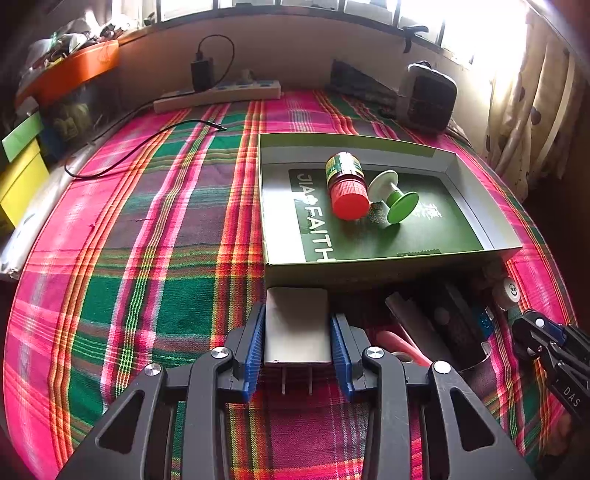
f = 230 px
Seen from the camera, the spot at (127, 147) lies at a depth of 25 centimetres.
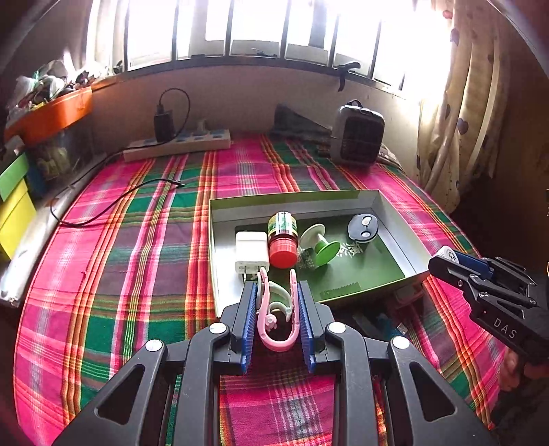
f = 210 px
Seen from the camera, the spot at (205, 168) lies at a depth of 36 centimetres.
